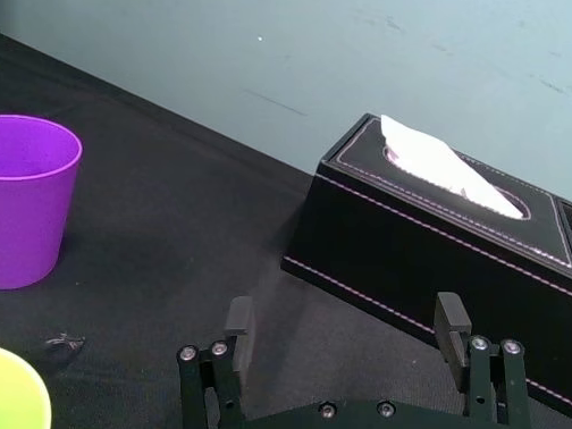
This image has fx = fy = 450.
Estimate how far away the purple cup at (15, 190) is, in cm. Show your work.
True size ≈ 9.7 cm
Edge pixels: (15, 115), (15, 287)
Size in pixels = 287 − 115 = 172 px
Distance from the camera = focal length × true size ÷ size in pixels = 450 × 9.7 ÷ 172 = 25.4 cm
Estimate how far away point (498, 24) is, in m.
0.583
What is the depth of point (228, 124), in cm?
77.3
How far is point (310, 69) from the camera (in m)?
0.689
